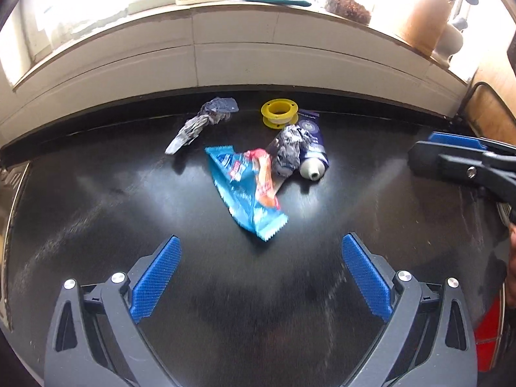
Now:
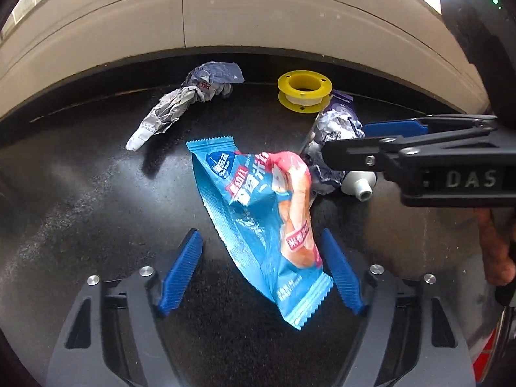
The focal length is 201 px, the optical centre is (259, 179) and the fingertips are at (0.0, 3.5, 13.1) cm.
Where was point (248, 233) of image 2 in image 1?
[241, 199]
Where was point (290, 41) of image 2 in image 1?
[269, 78]
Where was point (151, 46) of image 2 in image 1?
[173, 85]
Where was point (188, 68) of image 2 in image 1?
[201, 102]
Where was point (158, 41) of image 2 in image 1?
[179, 82]
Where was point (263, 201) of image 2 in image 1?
[248, 177]
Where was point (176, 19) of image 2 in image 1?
[191, 67]
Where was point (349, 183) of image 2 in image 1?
[305, 169]
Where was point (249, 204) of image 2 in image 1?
[241, 180]
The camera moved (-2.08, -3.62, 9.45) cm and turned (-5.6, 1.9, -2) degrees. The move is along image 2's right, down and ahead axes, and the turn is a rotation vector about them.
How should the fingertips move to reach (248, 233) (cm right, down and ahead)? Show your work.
In image 1: (241, 199)
Lens distortion: small
With the camera's turn undone = (241, 199) rotated by (5.6, -1.9, 2) degrees = (234, 179)
Disparity in y = 179 - 233 = -54 px
Pixels from centre = 179 - 179 = 0 px
Depth = (focal length * move down - pixels from centre * move ahead) / disparity = (201 * (-3.62) - 0 * 9.45) / (-54) = (-727.62 - 0) / (-54) = -727.62 / (-54) = 13.5 cm
Right of the camera = (x - centre x) * depth / focal length = (248 - 259) * 13.5 / 201 = -0.7 cm
Down from the camera = (y - centre y) * depth / focal length = (233 - 179) * 13.5 / 201 = 3.6 cm
Offset = (right, down, depth) - fingertips = (-0.7, 3.6, 13.5) - (0.0, 3.5, 13.1) = (-0.7, 0.1, 0.4) cm
Between the fingers? yes
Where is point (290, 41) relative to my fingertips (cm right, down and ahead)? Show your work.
In image 1: (269, 78)
Lens distortion: too large to triangulate
Depth: about 18.0 cm
Right of the camera: about 3.3 cm
Down from the camera: about -15.1 cm
Offset = (right, down, depth) - fingertips = (3.3, -15.1, 18.0) - (0.0, 3.5, 13.1) = (3.3, -18.6, 4.9) cm
Between the fingers? no
